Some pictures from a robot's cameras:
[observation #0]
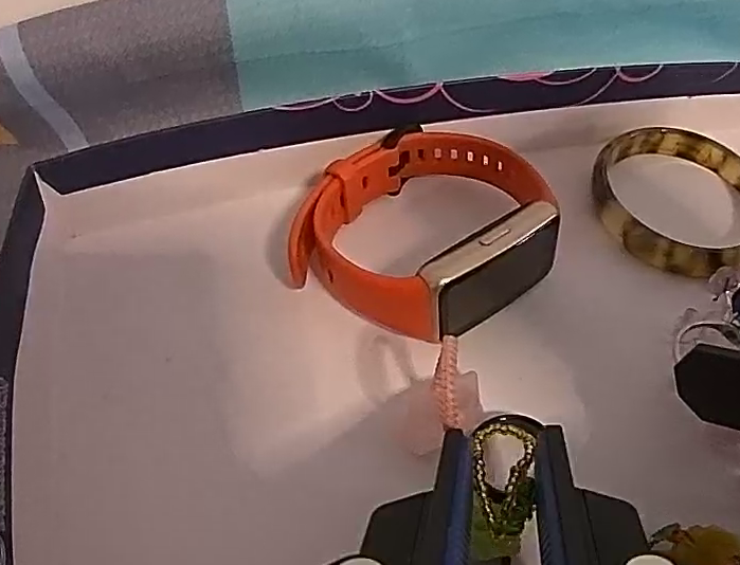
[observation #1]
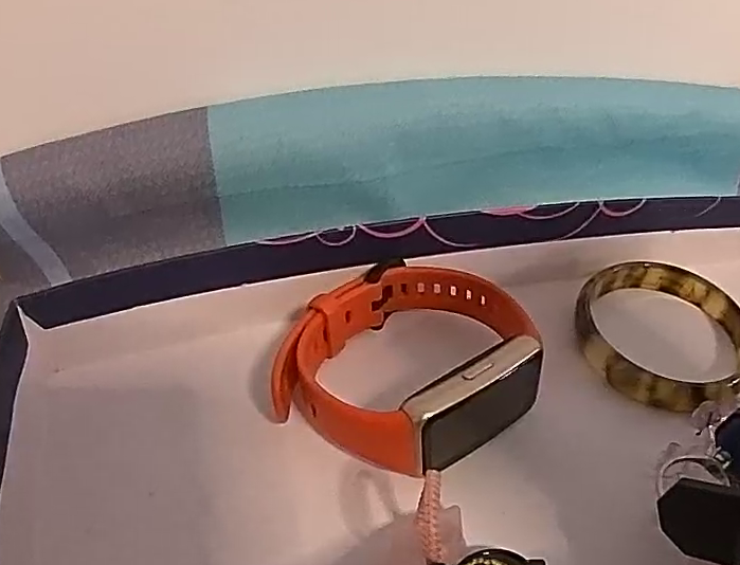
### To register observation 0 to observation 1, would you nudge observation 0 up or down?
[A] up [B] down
[B] down

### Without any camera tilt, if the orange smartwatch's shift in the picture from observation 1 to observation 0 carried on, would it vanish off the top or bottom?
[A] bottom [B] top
[B] top

